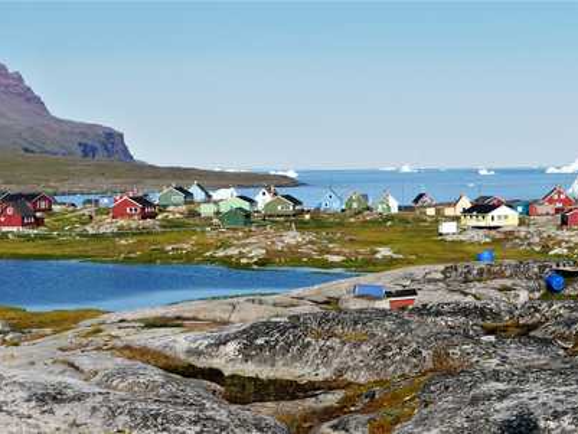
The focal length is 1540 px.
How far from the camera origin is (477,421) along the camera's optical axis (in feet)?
140

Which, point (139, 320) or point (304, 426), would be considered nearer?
point (304, 426)

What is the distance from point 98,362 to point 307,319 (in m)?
8.63

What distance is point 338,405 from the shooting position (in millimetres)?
49705

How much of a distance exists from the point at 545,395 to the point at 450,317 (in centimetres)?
2652

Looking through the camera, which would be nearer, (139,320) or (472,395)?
(472,395)

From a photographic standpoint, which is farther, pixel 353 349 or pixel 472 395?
pixel 353 349

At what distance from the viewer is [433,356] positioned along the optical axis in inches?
2155

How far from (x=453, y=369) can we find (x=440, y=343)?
121 inches

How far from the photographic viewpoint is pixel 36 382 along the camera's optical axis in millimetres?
49604

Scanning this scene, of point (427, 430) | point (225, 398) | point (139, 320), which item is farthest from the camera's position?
point (139, 320)

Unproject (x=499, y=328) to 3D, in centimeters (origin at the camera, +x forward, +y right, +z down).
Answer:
(7010, 960, 510)

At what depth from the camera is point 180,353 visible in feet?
198

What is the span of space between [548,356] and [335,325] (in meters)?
8.45

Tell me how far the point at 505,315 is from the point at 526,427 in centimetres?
3258

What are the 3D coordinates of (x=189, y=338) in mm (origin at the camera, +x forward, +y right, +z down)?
(61993, -3867, 4781)

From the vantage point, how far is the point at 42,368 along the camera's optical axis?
57.4 meters

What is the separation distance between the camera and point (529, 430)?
4134 centimetres

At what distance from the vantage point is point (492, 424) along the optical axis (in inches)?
1664

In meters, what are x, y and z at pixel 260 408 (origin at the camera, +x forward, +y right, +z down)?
(49.55, -0.89, 6.09)

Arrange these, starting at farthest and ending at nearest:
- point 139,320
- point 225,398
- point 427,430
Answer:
point 139,320
point 225,398
point 427,430

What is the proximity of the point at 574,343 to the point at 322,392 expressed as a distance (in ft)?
47.6

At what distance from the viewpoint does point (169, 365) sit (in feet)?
194
